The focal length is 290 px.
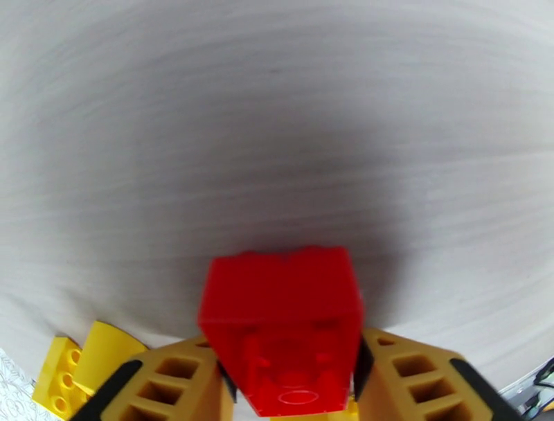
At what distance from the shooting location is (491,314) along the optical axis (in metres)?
0.096

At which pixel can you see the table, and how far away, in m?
[277, 138], 0.056 m

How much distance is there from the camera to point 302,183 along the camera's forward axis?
61mm

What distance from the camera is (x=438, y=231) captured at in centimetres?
6.9

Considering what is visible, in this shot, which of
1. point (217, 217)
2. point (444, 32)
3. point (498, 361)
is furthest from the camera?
point (498, 361)

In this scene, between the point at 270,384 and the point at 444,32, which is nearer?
the point at 444,32

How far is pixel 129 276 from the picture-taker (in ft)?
0.242

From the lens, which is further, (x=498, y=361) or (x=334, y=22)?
(x=498, y=361)

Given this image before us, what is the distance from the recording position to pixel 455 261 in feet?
0.249

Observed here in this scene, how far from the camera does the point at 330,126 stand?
0.055m

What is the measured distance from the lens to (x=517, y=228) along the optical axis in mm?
71

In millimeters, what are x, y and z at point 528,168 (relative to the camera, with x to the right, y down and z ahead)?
(71, -10, 60)

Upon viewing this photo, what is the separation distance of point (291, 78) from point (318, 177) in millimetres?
21

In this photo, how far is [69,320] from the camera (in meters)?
0.089

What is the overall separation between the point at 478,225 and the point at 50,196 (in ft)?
0.398

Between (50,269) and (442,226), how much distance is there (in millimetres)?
126

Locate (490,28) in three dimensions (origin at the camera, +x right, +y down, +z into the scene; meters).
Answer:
(0.046, -0.039, 0.042)

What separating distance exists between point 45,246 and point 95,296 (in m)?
0.025

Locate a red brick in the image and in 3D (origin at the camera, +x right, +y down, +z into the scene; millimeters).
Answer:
(277,298), at (-2, 19, 57)
